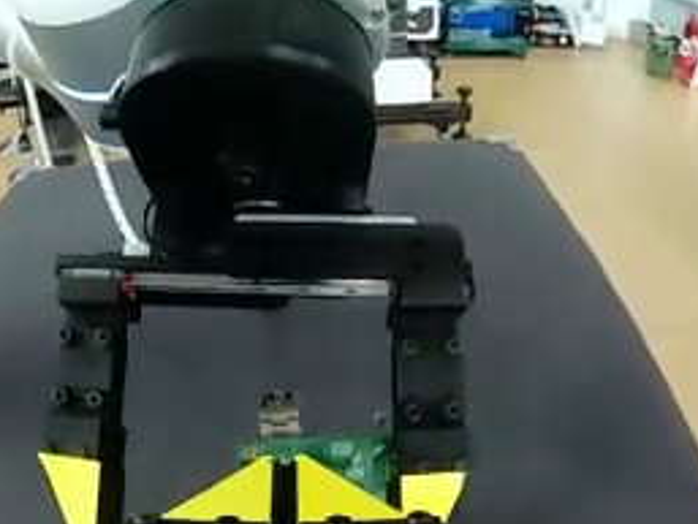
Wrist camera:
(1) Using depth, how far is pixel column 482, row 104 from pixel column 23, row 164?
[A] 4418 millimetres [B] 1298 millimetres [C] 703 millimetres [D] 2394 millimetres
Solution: [D] 2394 millimetres
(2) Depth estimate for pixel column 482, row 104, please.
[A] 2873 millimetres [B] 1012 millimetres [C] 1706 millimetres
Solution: [A] 2873 millimetres
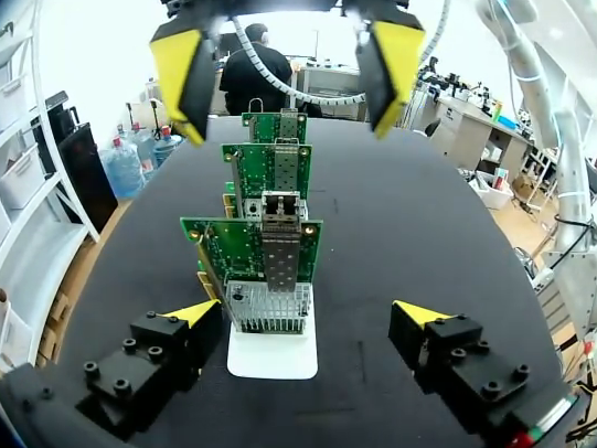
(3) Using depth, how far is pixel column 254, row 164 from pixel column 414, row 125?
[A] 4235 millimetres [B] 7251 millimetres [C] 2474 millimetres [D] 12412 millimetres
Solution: [C] 2474 millimetres
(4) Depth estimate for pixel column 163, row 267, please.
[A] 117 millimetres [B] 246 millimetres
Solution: [B] 246 millimetres
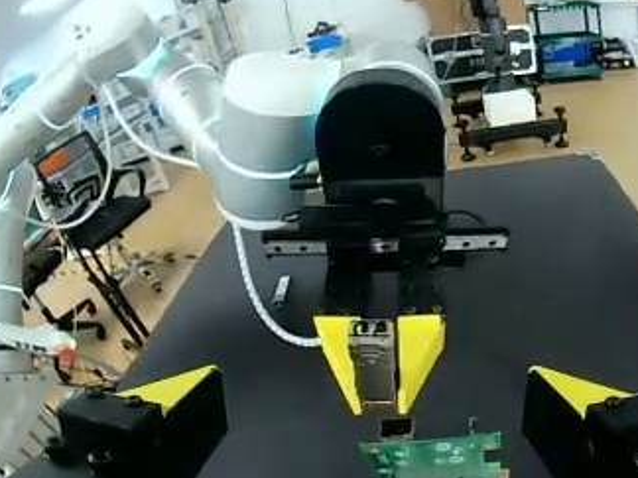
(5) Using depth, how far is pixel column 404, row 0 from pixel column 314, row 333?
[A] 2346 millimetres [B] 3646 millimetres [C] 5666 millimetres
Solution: [B] 3646 millimetres
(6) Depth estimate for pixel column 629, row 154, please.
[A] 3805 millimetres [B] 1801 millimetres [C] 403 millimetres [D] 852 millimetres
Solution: [B] 1801 millimetres
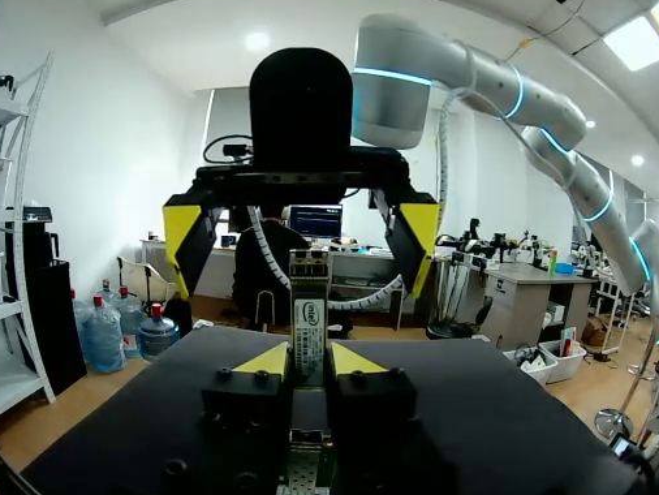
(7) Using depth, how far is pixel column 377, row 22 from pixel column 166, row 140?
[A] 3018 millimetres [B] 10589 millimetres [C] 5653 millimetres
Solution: [A] 3018 millimetres
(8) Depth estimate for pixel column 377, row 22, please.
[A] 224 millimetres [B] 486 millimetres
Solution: [A] 224 millimetres
